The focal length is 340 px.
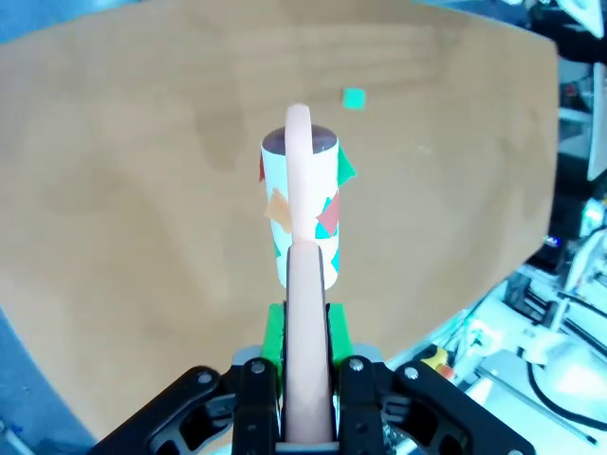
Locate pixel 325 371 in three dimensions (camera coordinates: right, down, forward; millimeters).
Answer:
(8, 48, 111)

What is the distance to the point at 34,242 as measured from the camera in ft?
0.846

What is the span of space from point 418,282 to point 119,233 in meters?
0.469

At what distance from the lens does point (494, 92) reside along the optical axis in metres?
0.520

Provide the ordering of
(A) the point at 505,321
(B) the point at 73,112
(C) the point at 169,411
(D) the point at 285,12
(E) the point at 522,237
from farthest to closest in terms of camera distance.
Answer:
(A) the point at 505,321 > (E) the point at 522,237 > (D) the point at 285,12 > (B) the point at 73,112 > (C) the point at 169,411

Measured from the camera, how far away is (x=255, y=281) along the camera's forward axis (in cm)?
39.9

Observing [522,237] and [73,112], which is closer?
[73,112]

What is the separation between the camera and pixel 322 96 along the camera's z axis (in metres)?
0.364

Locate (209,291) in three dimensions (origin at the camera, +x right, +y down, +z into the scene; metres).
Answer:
(-0.105, 0.066, 0.373)

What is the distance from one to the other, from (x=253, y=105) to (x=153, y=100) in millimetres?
101

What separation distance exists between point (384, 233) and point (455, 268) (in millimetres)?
235

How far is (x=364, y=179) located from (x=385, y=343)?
310 mm

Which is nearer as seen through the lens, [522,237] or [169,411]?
[169,411]

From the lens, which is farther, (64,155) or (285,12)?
(285,12)

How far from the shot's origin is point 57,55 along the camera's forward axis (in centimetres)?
21.7

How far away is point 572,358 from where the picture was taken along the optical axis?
25.39 inches

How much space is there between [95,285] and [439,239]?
51.6 centimetres

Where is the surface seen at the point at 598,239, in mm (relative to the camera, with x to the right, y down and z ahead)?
(1937, 43, 1639)

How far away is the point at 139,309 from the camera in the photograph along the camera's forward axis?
33.6 centimetres

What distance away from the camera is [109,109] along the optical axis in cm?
26.1

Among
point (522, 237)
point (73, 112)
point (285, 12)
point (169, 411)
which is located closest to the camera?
point (169, 411)

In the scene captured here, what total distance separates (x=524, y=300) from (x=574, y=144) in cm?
181.0

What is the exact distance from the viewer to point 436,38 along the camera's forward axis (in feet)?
1.366
